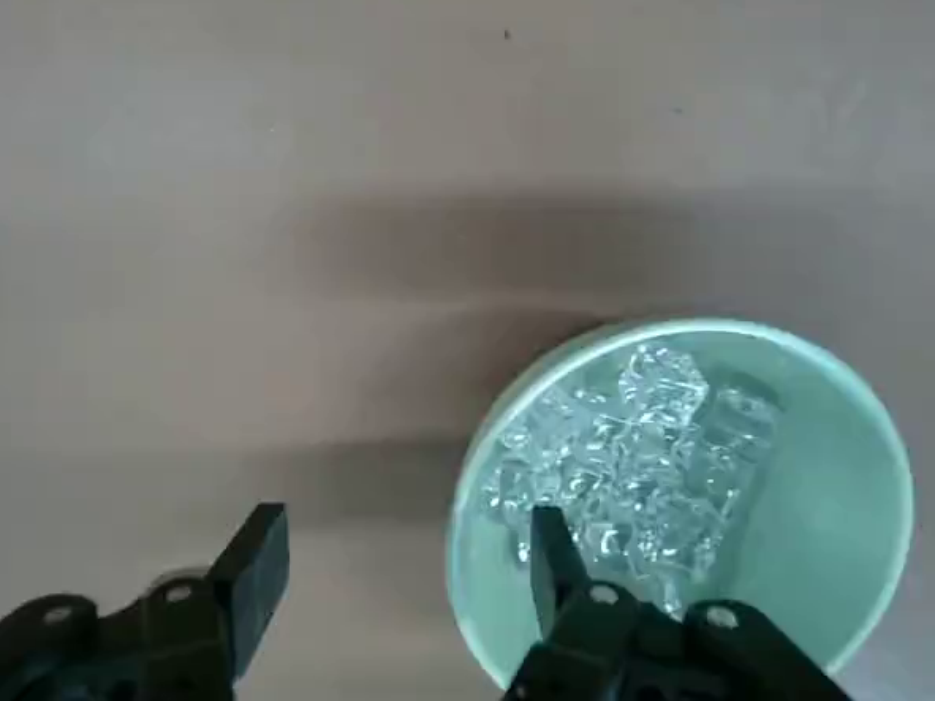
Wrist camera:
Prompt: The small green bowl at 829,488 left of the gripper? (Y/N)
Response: N.

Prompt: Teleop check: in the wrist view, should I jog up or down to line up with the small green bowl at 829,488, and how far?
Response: Up: 0.004 metres.

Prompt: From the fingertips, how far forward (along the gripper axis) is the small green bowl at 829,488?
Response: Roughly 0.019 metres.

